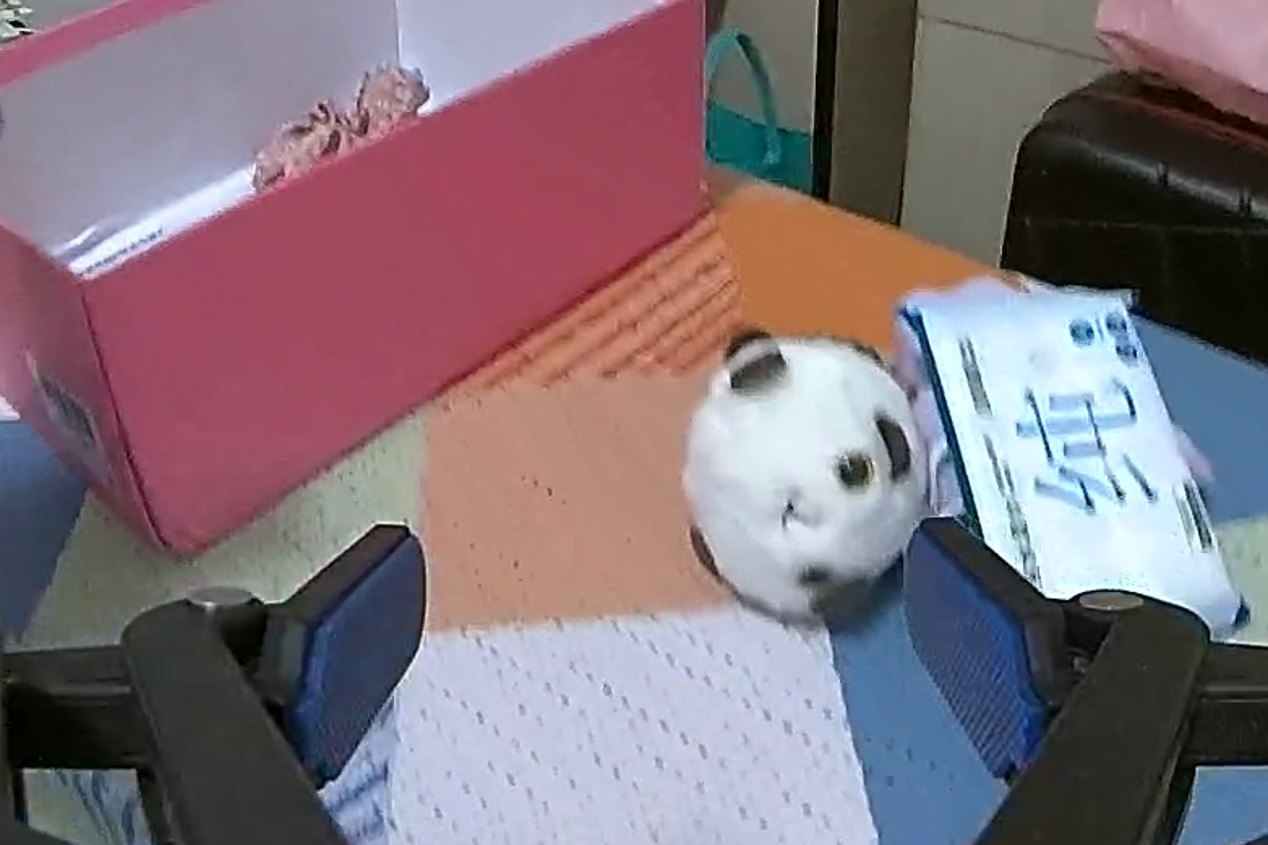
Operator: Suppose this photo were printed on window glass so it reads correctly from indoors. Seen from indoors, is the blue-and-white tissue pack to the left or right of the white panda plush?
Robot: Right
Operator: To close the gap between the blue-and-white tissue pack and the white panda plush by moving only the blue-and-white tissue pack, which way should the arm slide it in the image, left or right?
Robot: Left
